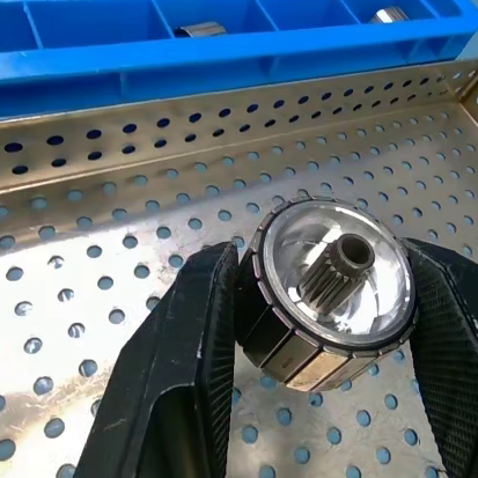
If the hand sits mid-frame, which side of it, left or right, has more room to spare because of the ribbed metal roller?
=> Left
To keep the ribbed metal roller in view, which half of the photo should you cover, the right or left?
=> Left
